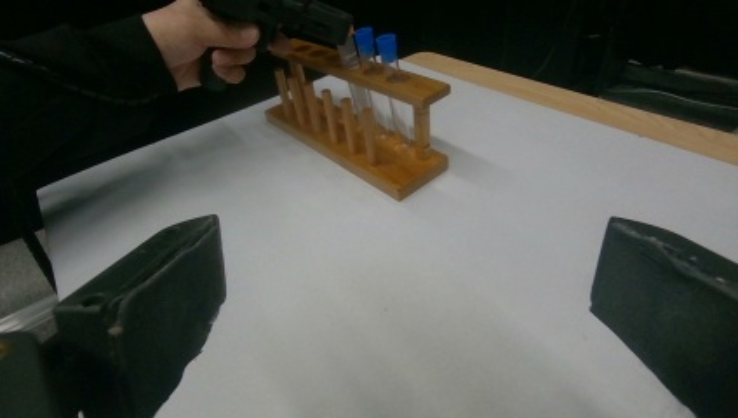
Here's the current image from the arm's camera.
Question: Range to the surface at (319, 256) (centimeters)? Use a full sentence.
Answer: The depth of the surface at (319, 256) is 29.7cm.

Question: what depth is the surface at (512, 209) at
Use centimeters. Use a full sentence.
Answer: In this image, the depth of the surface at (512, 209) is roughly 31.5cm.

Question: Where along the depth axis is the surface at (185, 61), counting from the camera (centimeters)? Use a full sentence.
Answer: The distance between the lens and the surface at (185, 61) is 34.8cm.

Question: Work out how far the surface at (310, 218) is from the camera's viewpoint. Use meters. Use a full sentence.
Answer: The z-distance from the camera to the surface at (310, 218) is 0.333m.

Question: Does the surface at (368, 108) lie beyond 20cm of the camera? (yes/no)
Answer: Yes.

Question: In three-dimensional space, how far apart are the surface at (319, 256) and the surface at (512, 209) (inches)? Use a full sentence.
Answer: The distance separating the surface at (319, 256) and the surface at (512, 209) is roughly 6.5in.

